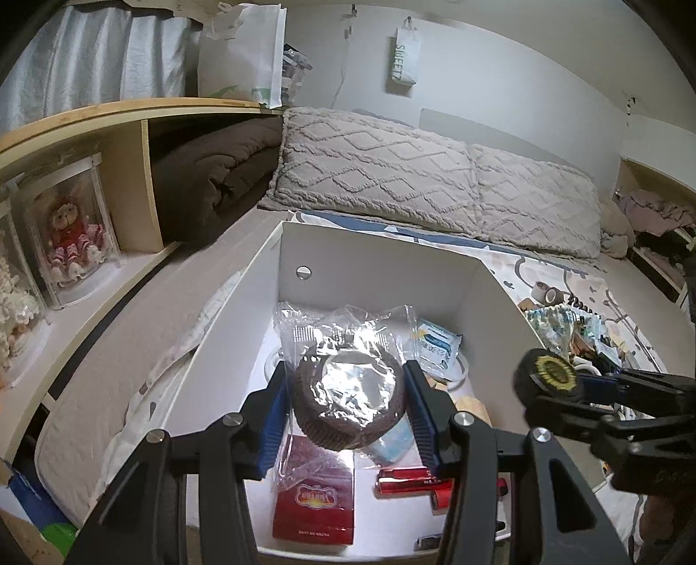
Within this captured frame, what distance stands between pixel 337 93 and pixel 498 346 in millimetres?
1201

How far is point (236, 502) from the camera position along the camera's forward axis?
0.137ft

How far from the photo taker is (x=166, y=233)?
39.4 cm

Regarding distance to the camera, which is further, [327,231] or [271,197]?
[271,197]

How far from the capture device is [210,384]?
5.27 inches

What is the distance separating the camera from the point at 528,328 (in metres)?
0.197

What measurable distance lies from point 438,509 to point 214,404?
183 mm

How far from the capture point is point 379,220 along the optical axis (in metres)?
0.705

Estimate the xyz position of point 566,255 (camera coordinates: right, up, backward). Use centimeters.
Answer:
(77.2, 10.8, -71.9)

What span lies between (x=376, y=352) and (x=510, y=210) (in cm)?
85.0

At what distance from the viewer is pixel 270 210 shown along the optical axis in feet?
2.152

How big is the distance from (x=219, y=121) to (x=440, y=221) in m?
0.644

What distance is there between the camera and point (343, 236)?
0.969ft

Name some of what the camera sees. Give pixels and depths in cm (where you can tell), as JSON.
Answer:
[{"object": "tin", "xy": [547, 375]}, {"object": "red packet", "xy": [315, 511], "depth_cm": 12.5}, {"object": "white box", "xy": [374, 270], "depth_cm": 31.3}, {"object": "brown tape roll", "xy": [348, 392], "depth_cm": 9.5}]

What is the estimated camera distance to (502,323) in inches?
9.37

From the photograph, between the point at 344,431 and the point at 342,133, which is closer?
the point at 344,431

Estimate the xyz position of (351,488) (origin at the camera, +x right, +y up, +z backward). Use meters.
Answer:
(0.003, -0.137, -0.142)

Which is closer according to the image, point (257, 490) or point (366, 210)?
point (257, 490)
